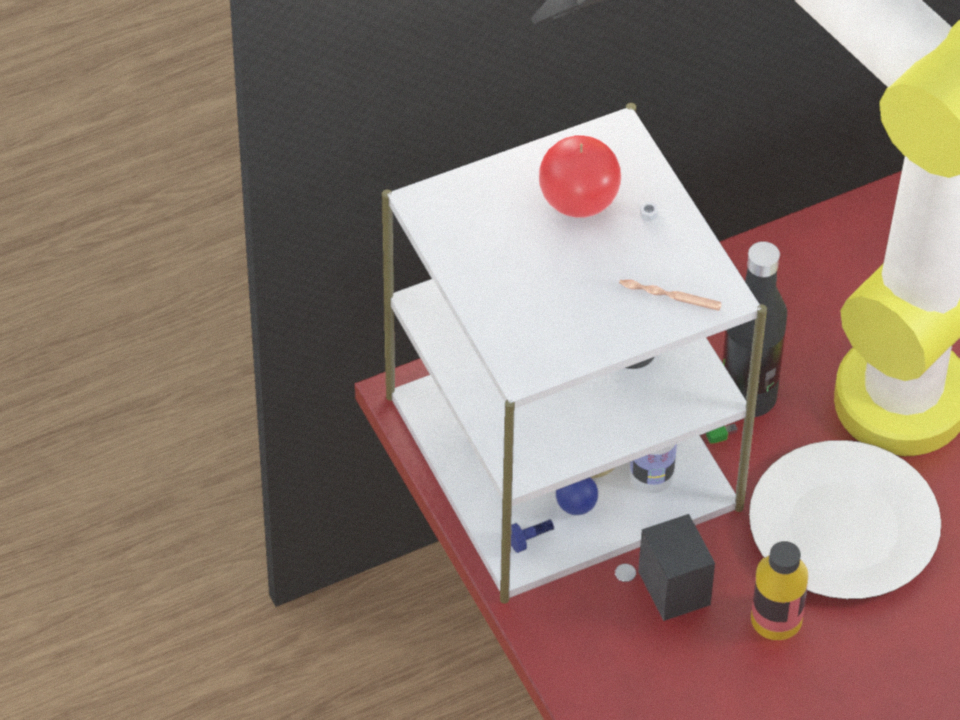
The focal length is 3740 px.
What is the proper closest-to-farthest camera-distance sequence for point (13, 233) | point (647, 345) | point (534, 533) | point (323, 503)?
point (647, 345)
point (534, 533)
point (323, 503)
point (13, 233)

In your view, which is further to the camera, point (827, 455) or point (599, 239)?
point (827, 455)

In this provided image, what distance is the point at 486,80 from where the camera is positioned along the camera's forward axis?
395.6cm

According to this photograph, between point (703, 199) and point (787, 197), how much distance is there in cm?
13.0

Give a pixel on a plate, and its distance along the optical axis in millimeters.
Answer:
(848, 517), 3730 millimeters

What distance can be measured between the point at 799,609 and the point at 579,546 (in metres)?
0.23

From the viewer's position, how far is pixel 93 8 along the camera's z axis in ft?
16.84

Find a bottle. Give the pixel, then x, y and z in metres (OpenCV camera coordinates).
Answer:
(774, 330), at (0.292, -0.029, 3.698)

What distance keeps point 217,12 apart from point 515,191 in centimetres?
165.0

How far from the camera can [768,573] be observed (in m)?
3.58

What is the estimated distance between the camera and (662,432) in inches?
141.19

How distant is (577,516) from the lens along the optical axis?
12.198 feet

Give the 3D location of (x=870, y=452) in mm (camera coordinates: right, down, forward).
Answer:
(393, 93, 3763)

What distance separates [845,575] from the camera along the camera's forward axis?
368.5 cm

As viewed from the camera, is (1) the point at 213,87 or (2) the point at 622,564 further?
(1) the point at 213,87

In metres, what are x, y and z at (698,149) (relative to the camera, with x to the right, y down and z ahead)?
(0.248, -0.239, 4.233)

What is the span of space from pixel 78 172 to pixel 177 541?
61.0 cm

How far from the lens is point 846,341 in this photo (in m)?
3.87

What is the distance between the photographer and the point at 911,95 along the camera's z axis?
11.091 ft
